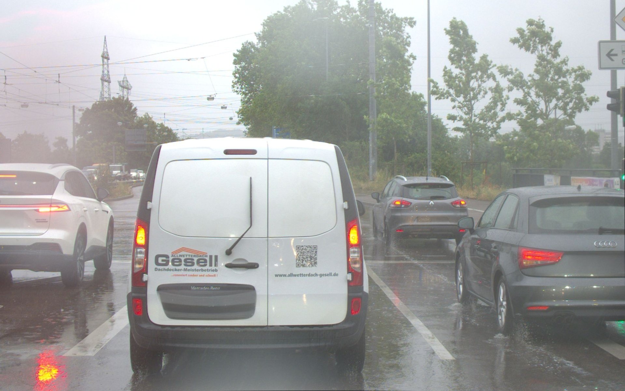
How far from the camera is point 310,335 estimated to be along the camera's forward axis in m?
7.59

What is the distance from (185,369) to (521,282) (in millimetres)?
3616

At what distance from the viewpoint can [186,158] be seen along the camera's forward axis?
7.70 meters

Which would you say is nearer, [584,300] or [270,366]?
[270,366]

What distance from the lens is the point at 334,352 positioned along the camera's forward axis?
7.65 metres

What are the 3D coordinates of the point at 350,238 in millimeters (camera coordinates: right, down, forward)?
(276, 320, 7695)

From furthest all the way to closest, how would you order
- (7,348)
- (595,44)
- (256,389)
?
1. (595,44)
2. (7,348)
3. (256,389)

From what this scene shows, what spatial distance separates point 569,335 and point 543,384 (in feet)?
1.59

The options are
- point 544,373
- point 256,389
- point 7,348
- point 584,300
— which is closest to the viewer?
point 256,389

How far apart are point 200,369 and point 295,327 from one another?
0.70 m

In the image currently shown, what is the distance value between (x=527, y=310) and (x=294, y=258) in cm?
295

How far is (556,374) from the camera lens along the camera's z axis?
9.62m

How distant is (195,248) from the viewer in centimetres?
764

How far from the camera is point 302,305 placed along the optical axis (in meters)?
7.64

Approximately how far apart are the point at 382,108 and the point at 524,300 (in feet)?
188

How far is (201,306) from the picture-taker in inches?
300

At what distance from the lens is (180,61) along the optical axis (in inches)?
298

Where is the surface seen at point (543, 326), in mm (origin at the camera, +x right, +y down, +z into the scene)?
(2036, 1167, 9730)

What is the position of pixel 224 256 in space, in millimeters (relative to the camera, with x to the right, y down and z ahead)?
(-585, 440, 7622)

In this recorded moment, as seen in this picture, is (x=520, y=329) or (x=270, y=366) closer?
(x=270, y=366)

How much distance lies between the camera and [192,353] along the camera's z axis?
7549mm

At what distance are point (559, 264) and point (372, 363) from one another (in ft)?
8.45

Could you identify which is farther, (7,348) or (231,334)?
(7,348)
